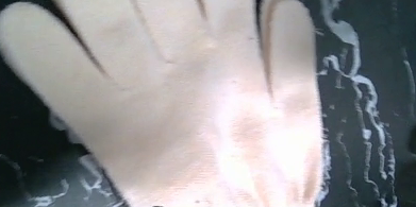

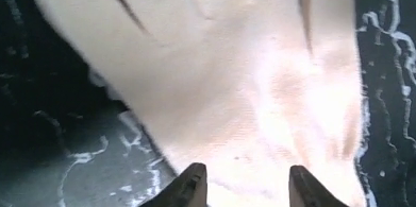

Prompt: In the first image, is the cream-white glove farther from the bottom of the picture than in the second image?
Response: no

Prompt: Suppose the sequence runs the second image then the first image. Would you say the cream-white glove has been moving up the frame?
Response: no

